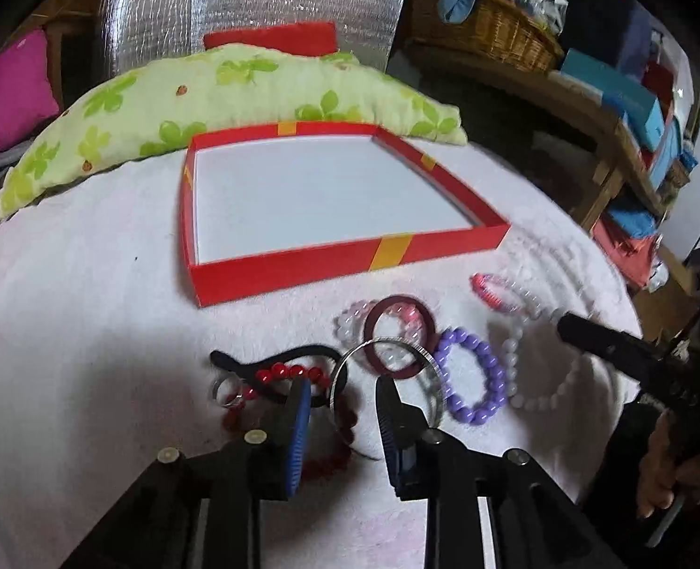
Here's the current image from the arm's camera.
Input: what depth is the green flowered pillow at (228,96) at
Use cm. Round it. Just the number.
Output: 32
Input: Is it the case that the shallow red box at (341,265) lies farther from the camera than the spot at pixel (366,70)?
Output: No.
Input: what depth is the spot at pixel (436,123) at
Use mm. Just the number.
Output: 474
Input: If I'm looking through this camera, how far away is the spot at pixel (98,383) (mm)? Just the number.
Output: 108
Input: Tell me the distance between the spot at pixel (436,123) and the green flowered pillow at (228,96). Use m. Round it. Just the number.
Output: 0.37
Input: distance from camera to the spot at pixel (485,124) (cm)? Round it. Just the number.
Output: 90
